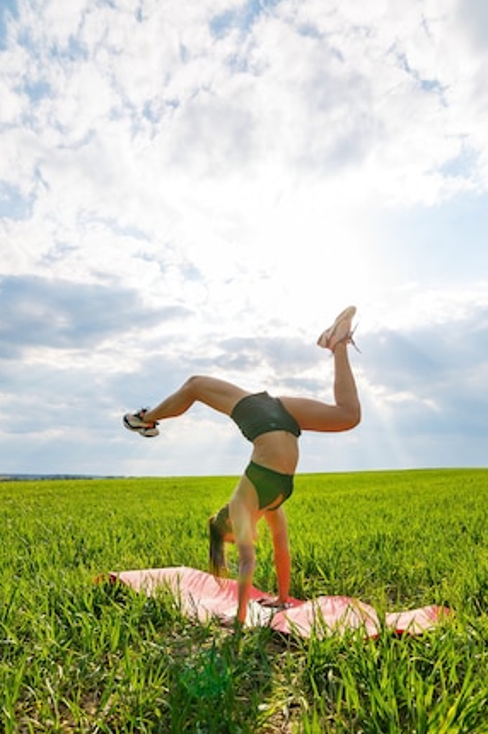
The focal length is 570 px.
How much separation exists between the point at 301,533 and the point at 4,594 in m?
4.18

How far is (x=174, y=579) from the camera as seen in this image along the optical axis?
16.0 ft

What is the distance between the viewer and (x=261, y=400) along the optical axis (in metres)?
3.76

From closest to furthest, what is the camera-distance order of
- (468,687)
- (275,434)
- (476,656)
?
(468,687) < (476,656) < (275,434)

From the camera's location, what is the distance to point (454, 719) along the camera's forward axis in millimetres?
2205

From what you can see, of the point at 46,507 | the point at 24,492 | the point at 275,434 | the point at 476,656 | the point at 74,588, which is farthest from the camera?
the point at 24,492

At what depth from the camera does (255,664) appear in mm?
3133

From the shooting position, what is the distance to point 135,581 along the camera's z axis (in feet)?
14.8

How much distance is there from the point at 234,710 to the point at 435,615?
1.88 m

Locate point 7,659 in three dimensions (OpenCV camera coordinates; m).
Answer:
(-1.30, 1.64, 3.18)

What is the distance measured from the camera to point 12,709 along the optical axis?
2502mm

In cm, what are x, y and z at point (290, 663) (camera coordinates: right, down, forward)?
(26, 163, 303)

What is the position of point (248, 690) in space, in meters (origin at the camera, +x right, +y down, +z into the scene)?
(0.02, 1.70, 2.90)

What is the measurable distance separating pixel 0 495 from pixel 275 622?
58.5ft

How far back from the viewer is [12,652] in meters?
3.26

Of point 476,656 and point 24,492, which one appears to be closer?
point 476,656

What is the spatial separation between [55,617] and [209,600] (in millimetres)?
1324

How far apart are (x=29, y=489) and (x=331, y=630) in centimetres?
2432

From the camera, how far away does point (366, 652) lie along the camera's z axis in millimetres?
2888

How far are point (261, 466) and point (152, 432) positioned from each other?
0.82m

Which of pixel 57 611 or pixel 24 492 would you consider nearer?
pixel 57 611

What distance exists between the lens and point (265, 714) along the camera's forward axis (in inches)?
99.0

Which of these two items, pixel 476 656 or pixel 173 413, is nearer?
pixel 476 656
